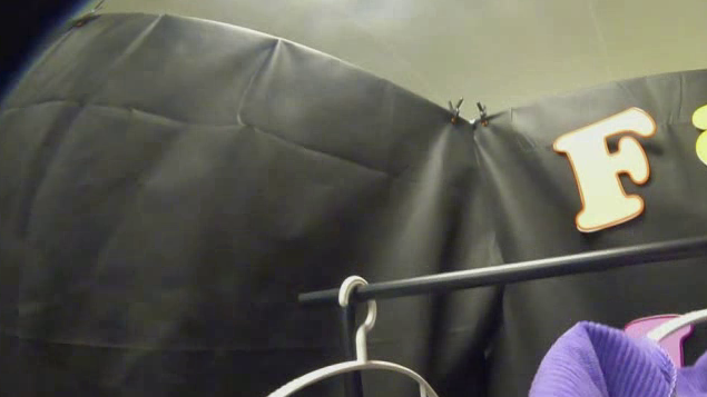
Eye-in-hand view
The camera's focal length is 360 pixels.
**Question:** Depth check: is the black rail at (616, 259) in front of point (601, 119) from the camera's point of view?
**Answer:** yes

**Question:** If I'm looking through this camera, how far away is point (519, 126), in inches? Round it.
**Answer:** 40

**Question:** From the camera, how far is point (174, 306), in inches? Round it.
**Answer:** 16

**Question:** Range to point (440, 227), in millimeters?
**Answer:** 797

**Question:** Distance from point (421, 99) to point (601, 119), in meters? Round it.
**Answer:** 0.51

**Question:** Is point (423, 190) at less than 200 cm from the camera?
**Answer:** yes

